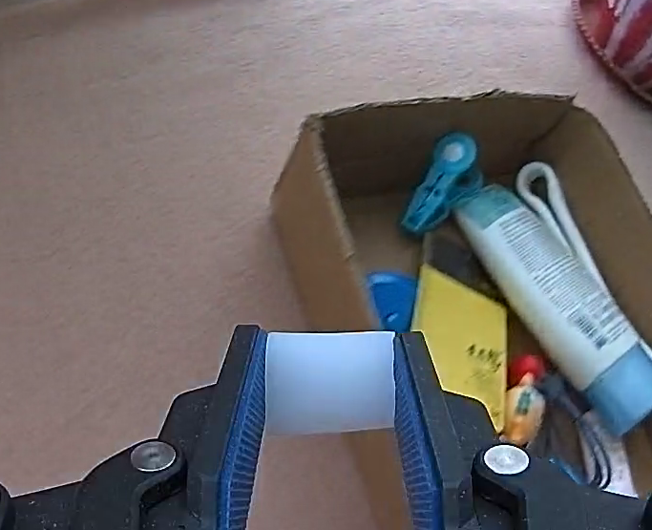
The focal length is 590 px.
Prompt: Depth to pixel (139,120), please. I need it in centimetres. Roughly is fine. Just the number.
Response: 28

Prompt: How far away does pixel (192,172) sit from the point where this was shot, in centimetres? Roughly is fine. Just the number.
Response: 28

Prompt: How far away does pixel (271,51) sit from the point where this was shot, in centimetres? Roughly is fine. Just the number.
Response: 33

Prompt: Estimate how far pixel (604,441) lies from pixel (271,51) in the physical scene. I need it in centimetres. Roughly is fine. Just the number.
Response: 29

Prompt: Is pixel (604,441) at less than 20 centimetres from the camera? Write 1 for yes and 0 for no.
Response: 0

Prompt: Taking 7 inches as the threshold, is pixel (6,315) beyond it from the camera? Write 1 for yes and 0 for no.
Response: 1

